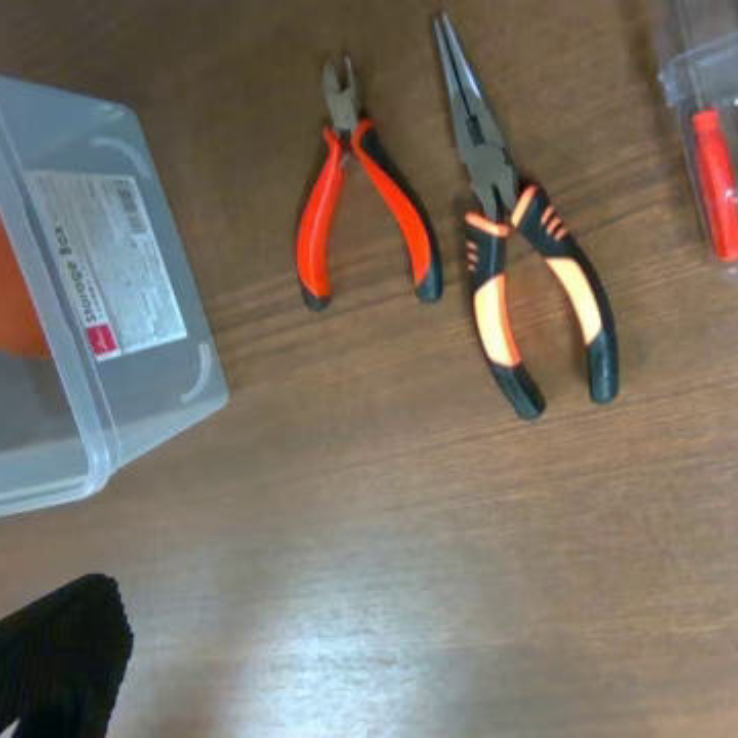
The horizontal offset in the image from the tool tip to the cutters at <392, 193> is 2.3 cm left.
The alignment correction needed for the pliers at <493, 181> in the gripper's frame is 1.9 cm right and 2.8 cm up.
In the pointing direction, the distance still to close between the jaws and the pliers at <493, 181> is 20.2 cm.
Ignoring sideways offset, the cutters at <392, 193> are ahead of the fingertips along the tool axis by 21.9 cm.
